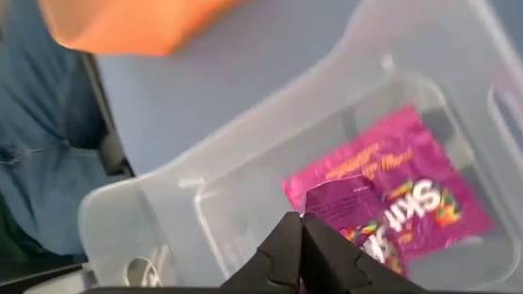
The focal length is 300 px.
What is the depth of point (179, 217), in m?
0.237
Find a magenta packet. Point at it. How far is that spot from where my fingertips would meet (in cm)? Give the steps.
Where the fingertips would meet: pixel (304, 221), depth ≈ 10.9 cm
Magenta packet: pixel (434, 214), depth ≈ 14.3 cm
Forward = object depth − fingertip depth = 14.3 − 10.9 = 3.4 cm
Right of the fingertips ≈ 6.5 cm
Down from the fingertips ≈ 0.3 cm
Total distance = √(forward² + right² + down²) = √(3.4² + 6.5² + 0.3²) = 7.3 cm
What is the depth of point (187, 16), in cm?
18.5
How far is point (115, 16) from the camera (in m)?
0.157
